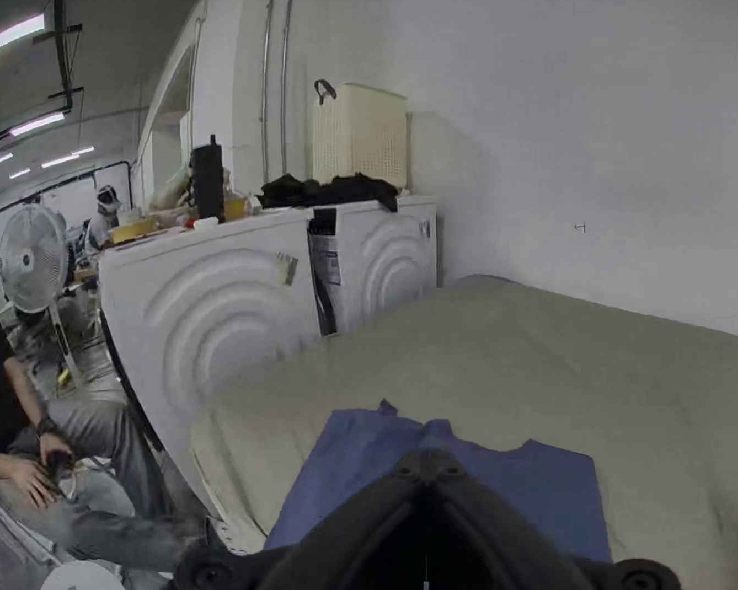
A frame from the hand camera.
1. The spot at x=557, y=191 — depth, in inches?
approx. 39.7 inches
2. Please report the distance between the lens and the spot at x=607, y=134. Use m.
approx. 0.803 metres
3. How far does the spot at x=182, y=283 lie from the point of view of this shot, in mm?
approx. 634 millimetres
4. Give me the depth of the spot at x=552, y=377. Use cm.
approx. 53.9 centimetres
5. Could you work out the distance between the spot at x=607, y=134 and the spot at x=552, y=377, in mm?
approx. 937 millimetres
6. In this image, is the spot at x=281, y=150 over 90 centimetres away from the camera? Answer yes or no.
yes
